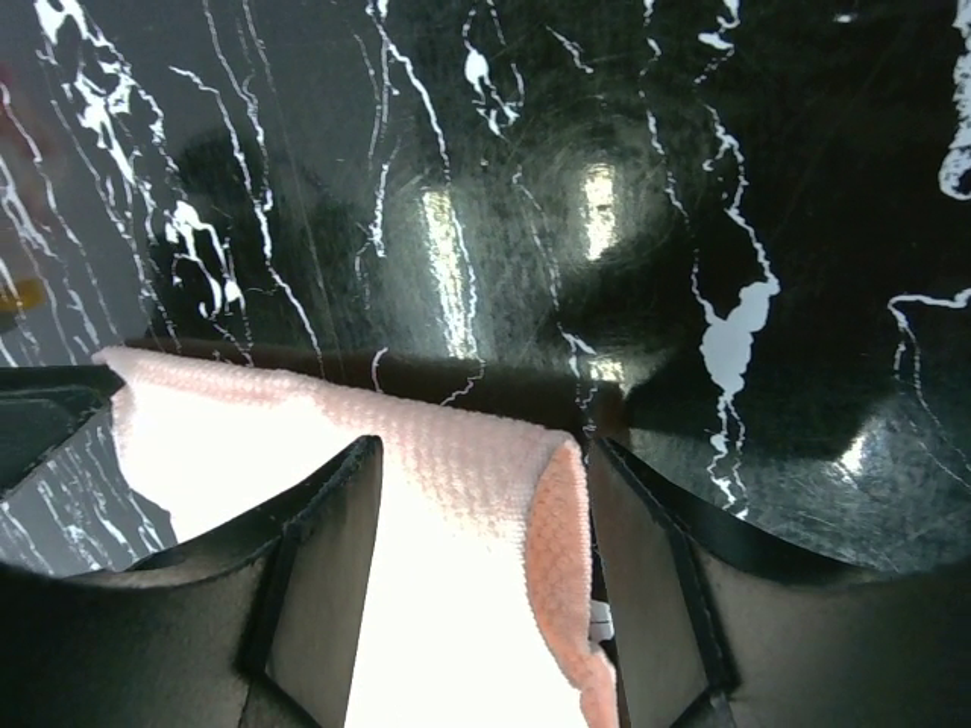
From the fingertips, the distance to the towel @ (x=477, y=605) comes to 5.3 centimeters.
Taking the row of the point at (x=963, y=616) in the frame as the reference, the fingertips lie above it.
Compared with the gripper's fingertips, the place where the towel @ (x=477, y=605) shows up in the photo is lower.
